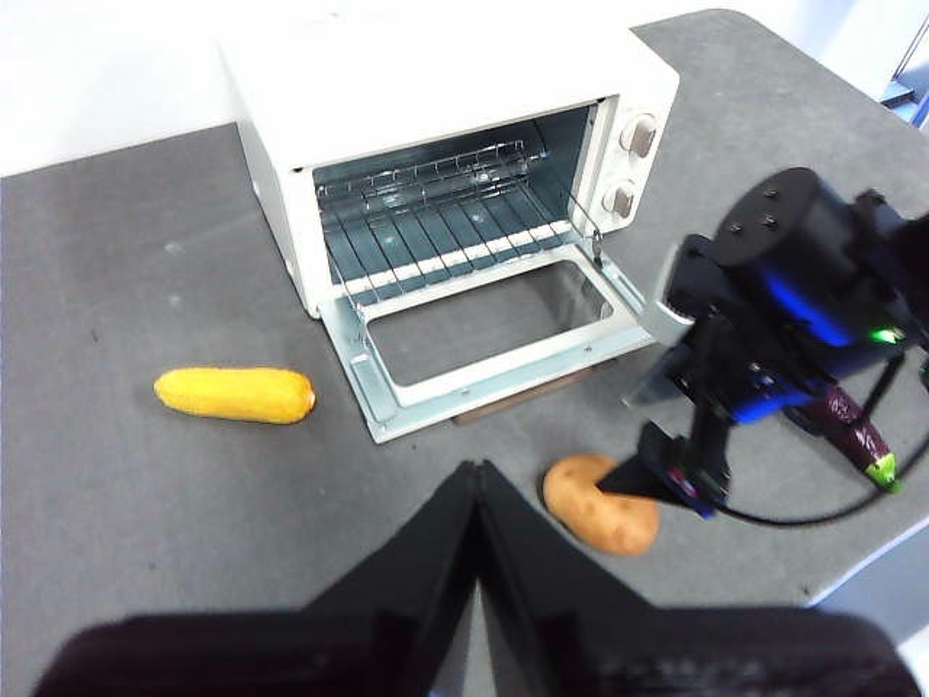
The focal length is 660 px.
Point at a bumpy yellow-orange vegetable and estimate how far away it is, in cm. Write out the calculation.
Pixel: (234, 394)
Edge pixels: (153, 384), (315, 399)
Size in the image = √((315 − 153)² + (399 − 384)²) = 163 px
Actual size ≈ 13.6 cm
Depth = focal length × actual size / size in the image = 660 × 13.6 / 163 = 55.1 cm
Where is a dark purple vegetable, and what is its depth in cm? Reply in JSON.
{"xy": [860, 437], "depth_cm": 57.0}
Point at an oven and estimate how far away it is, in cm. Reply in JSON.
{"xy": [437, 87], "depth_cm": 53.2}
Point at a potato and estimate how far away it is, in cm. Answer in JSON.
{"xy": [598, 503], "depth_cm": 51.0}
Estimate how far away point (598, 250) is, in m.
0.657
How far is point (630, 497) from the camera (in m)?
0.508
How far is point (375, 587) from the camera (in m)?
0.083
